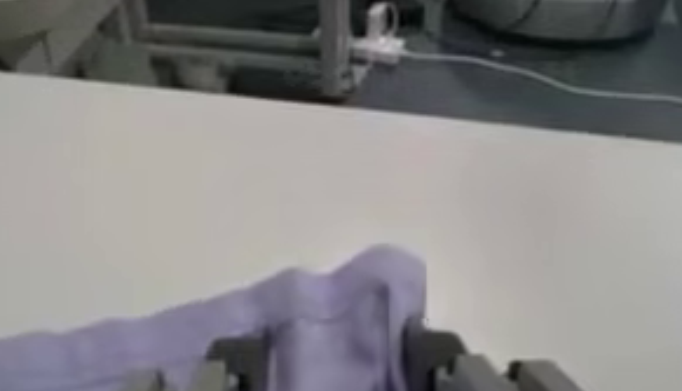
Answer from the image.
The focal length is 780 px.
> How far off is pixel (362, 247) from pixel (83, 382), in meters?
Around 0.086 metres.
> Could you estimate how far pixel (134, 338) is from the camera, in meters?
Around 0.210 metres.
> What depth would a depth sensor at the camera report for pixel (362, 247), in meters?
Around 0.231 metres.
> Quick one: depth of pixel (83, 382), in meters?
Around 0.197 metres.
> Measure the straight-line distance from pixel (294, 247) to pixel (125, 270). Measure in meters.
Around 0.049 metres.
